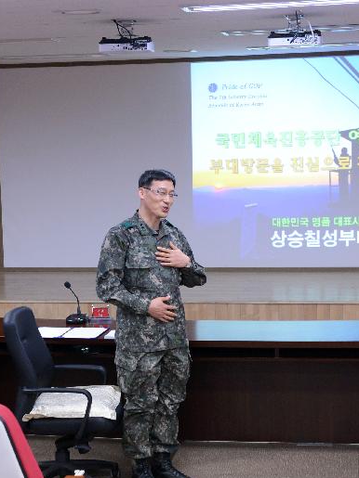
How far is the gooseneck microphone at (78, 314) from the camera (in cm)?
513.3
